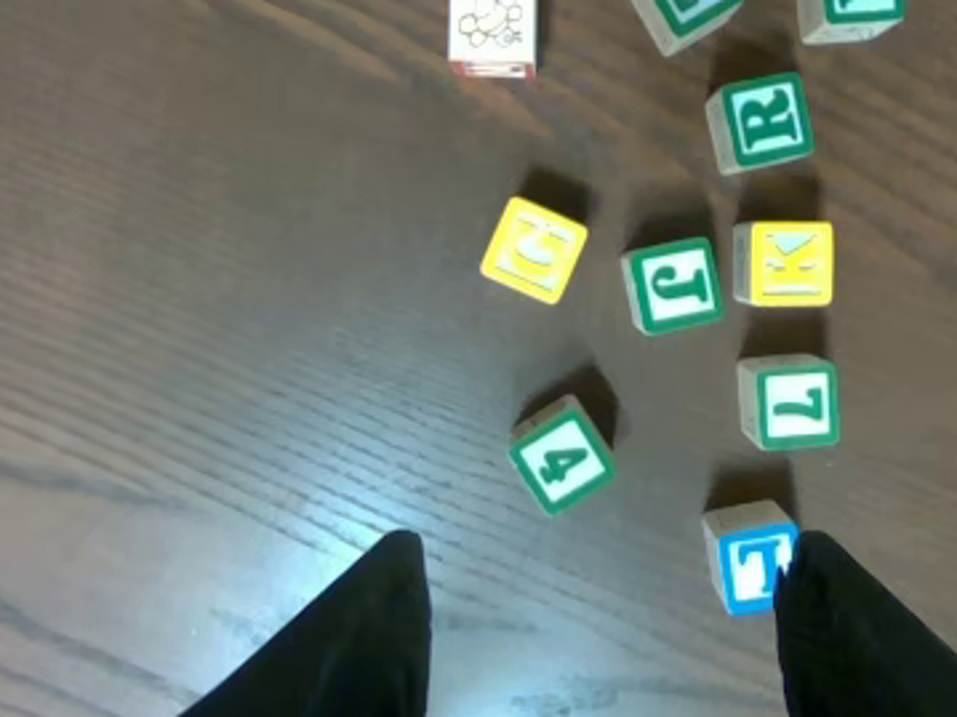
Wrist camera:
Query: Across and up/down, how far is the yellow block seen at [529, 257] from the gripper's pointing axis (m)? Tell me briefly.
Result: Move the gripper 0.024 m left and 0.057 m down.
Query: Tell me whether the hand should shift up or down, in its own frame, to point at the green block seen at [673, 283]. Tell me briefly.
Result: Move the gripper down.
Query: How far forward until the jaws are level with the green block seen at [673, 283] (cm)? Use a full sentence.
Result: The approach-axis offset between the TCP and the green block seen at [673, 283] is 20.6 cm.
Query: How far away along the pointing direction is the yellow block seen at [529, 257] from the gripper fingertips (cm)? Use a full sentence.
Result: For the fingertips to be even with the yellow block seen at [529, 257], the arm must advance 20.7 cm.
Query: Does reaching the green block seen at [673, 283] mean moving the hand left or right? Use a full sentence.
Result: The green block seen at [673, 283] is positioned to the gripper's right.
